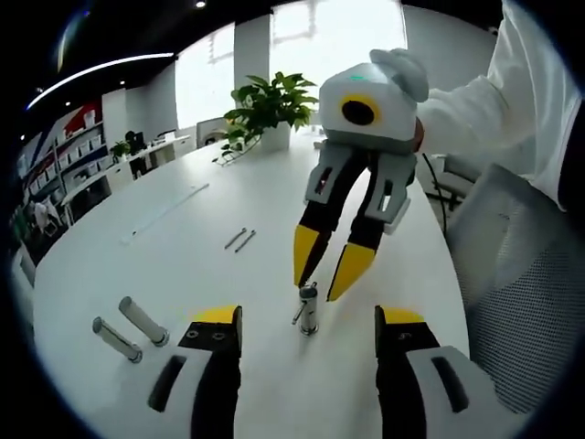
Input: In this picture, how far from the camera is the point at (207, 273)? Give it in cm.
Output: 22.8cm.
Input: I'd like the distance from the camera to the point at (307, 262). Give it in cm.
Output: 14.8cm.
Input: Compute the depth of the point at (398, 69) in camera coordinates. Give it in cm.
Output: 9.0cm.
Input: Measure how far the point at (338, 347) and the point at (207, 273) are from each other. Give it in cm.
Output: 18.6cm.
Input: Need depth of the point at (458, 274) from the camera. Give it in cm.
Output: 21.7cm.
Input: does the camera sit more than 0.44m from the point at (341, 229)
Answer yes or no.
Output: No.
